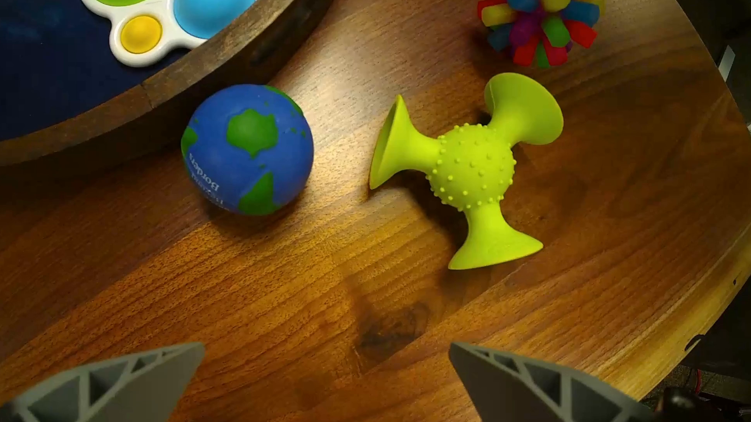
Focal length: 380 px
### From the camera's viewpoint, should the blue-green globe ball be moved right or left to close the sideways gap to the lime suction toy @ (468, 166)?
right

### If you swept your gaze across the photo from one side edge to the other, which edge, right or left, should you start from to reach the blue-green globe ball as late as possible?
right

